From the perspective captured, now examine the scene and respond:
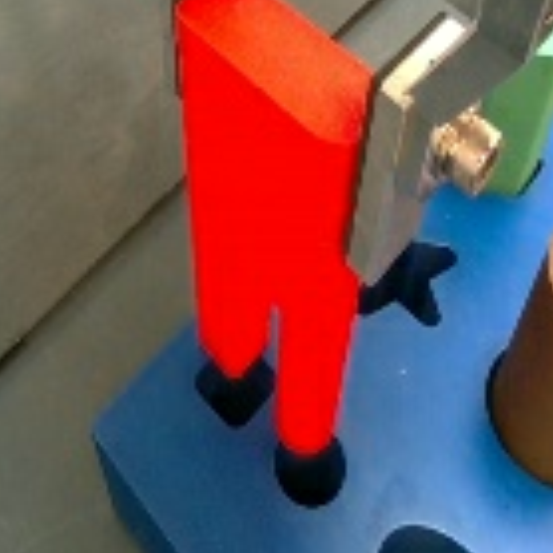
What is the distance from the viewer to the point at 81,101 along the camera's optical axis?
28.9 centimetres

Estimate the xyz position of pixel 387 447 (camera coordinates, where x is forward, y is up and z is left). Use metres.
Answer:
(0.202, -0.041, -0.035)

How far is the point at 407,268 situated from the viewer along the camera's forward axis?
0.258 metres

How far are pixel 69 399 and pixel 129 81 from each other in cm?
12.0

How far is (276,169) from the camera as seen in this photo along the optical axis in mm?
134

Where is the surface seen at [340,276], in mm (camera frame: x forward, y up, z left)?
(141, 0, -14)

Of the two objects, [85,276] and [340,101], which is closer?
[340,101]

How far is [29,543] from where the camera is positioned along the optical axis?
0.759 ft

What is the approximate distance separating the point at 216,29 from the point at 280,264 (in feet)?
0.141

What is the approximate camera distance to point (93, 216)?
0.291 m

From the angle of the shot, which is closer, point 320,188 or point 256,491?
point 320,188

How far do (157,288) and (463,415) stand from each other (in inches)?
5.87

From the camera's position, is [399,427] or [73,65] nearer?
[399,427]

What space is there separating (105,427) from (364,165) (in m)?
0.120

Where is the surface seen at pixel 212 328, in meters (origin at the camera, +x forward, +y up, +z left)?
(0.193, -0.012, 0.020)

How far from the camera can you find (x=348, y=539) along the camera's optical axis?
18.6 cm

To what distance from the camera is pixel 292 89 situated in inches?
4.99

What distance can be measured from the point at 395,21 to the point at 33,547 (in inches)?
12.57

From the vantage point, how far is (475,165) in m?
0.106

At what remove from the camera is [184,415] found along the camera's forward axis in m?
0.205

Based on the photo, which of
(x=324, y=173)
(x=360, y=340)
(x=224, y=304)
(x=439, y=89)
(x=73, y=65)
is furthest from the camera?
(x=73, y=65)

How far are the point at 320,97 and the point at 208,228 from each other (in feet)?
0.169

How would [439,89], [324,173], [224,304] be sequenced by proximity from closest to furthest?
[439,89]
[324,173]
[224,304]
